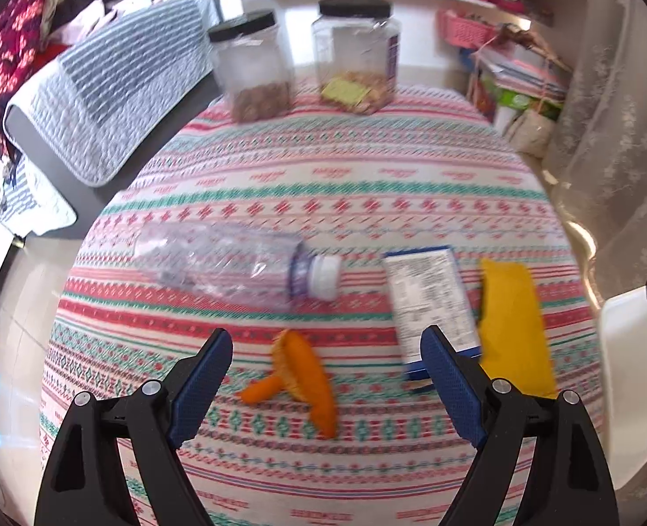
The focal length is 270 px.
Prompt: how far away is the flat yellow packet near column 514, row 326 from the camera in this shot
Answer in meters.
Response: about 0.164 meters

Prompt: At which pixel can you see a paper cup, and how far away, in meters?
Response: no paper cup visible

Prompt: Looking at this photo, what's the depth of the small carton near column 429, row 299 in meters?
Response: about 0.177 meters

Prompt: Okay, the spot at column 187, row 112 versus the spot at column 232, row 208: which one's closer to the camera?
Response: the spot at column 232, row 208

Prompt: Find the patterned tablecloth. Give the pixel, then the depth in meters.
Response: column 354, row 197, 0.256 meters

